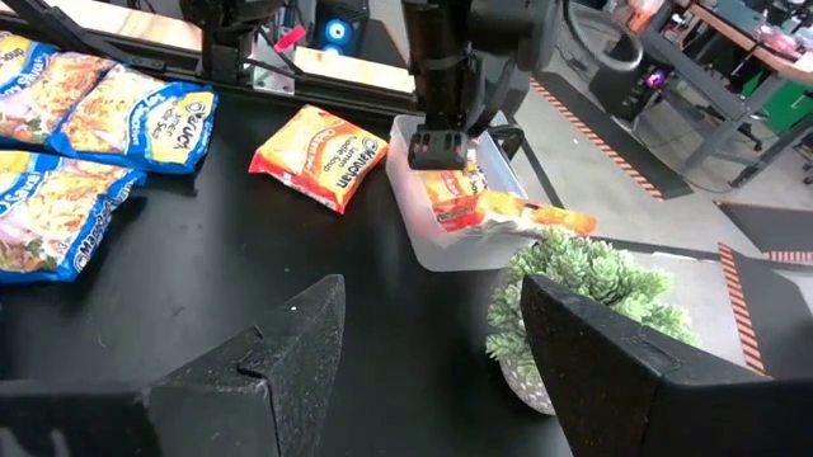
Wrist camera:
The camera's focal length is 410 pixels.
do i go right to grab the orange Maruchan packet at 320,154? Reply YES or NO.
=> NO
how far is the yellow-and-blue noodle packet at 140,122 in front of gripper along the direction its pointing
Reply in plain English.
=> For the fingertips to be even with the yellow-and-blue noodle packet at 140,122, the arm must advance 30.6 centimetres.
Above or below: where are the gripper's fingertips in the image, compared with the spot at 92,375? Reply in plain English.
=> The gripper's fingertips appear above the spot at 92,375 in the image.
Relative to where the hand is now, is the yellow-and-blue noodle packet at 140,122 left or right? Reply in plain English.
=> To bring the tool in line with the yellow-and-blue noodle packet at 140,122, nudge it left.
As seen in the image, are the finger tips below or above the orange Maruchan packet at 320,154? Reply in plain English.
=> In the image, the finger tips are below the orange Maruchan packet at 320,154.
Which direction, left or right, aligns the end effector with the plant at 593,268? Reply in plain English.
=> To bring the tool in line with the plant at 593,268, nudge it right.
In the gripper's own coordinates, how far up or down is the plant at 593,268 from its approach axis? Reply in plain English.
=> The TCP, moving up or down in the end effector's frame to center on the plant at 593,268, needs to go 7.2 centimetres down.
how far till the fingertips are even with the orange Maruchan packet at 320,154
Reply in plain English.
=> The remaining forward travel before the fingers are even with the orange Maruchan packet at 320,154 is 34.1 centimetres.
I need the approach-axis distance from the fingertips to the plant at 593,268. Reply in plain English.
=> The along-axis distance from the fingertips to the plant at 593,268 works out to 16.3 centimetres.
